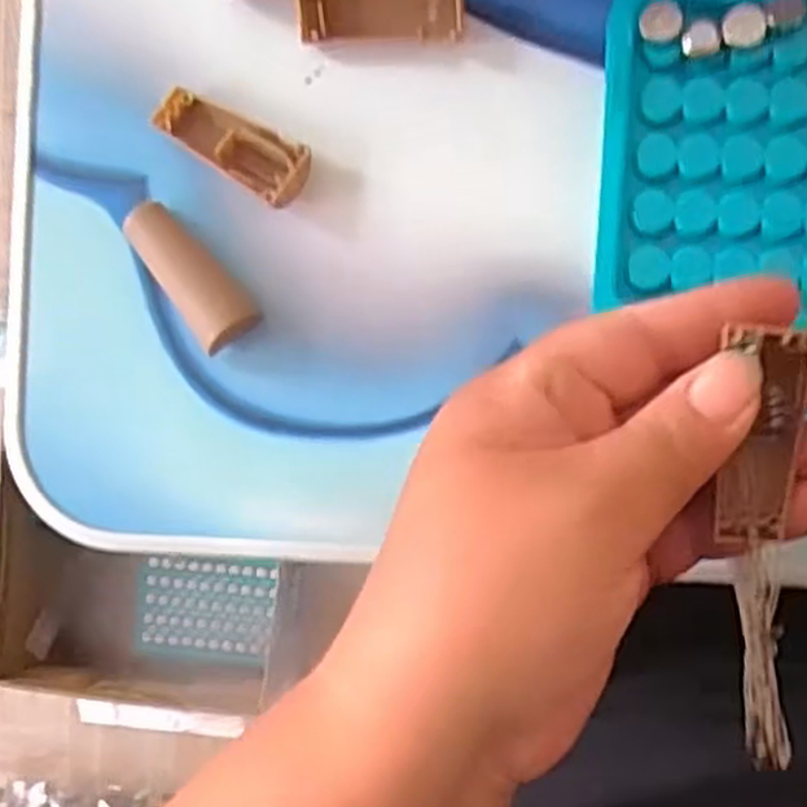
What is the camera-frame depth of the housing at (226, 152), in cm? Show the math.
Edges: (166, 94), (304, 187)
Actual size parallel to the image plane ≈ 5.1 cm
Size in pixels = √((304 - 166)² + (187 - 94)²) = 166 px
Focal length ≈ 940 px
Depth = focal length × actual size / size in pixels = 940 × 5.1 / 166 = 28.9 cm
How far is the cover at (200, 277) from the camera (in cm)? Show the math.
Edges: (143, 201), (237, 338)
Actual size parallel to the image plane ≈ 5.2 cm
Size in pixels = √((237 - 143)² + (338 - 201)²) = 166 px
Depth = focal length × actual size / size in pixels = 940 × 5.2 / 166 = 29.4 cm
